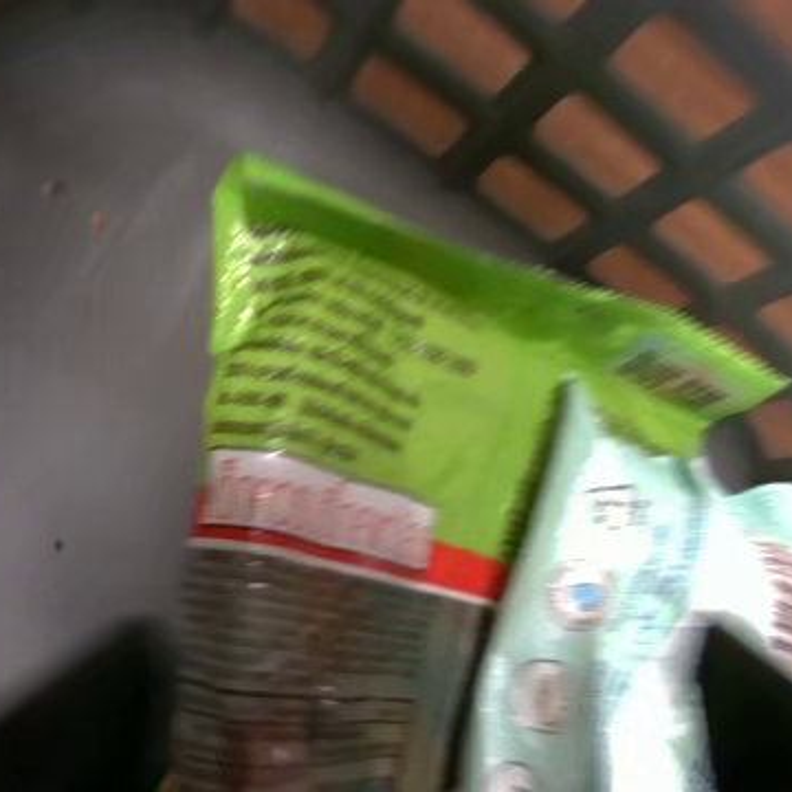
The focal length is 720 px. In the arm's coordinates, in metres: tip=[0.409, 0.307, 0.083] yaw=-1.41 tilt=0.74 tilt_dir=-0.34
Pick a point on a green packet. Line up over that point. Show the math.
Green packet: pixel (399, 342)
Spot straight below the gripper: (350, 622)
Gap right in the image ≈ 0.006 m
Gap up in the image ≈ 0.050 m
Image right, in the arm's axes = (cos(yaw), sin(yaw)) = (cos(-1.41), sin(-1.41)) = (0.160, -0.987)
Image up, in the arm's axes = (-sin(yaw), cos(yaw)) = (0.987, 0.160)
Move = gap right × image right + gap up × image up = 0.006 × (0.160, -0.987) + 0.050 × (0.987, 0.160) = (0.050, 0.002) m
Goal = tip + move = (0.409, 0.307) + (0.050, 0.002) = (0.459, 0.309) m
Length of the move = √(0.050² + 0.002²) = 0.050 m
Lined up before moving (within 0.02 m)? 0.050 ≥ 0.02, so no
